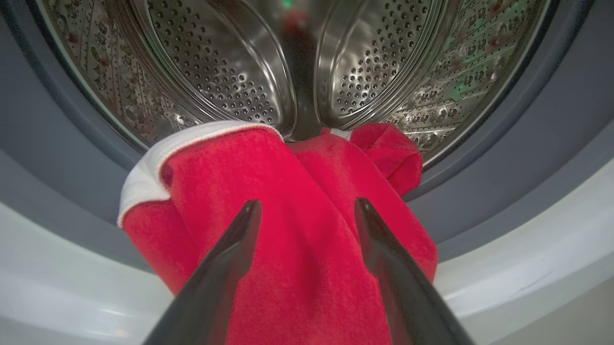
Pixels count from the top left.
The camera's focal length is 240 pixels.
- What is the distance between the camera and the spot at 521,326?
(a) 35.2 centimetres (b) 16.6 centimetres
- (b)
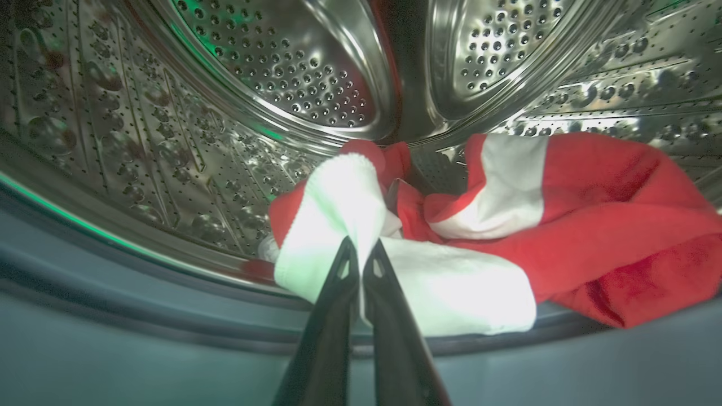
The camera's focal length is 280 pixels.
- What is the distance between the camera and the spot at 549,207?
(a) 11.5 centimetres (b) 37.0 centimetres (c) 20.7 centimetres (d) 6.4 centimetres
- (a)
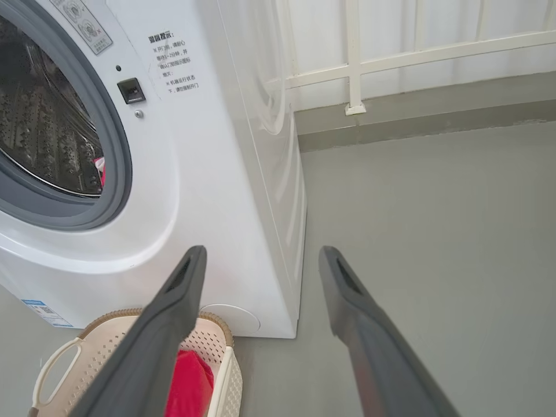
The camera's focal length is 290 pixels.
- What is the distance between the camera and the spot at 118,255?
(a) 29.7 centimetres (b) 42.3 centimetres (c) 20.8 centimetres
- (b)
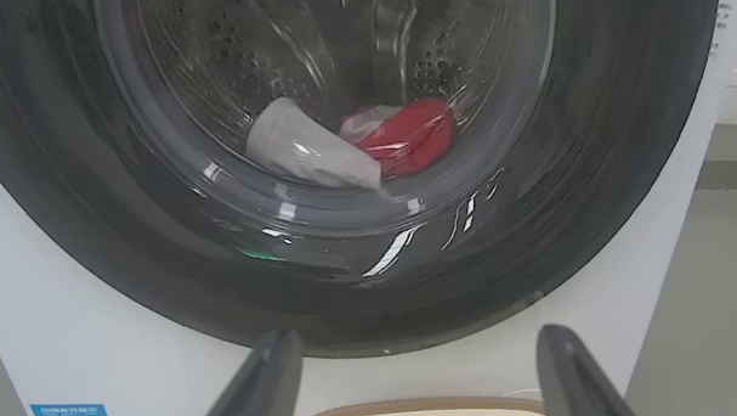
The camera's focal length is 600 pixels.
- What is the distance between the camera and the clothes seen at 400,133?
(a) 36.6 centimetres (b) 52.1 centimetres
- (b)
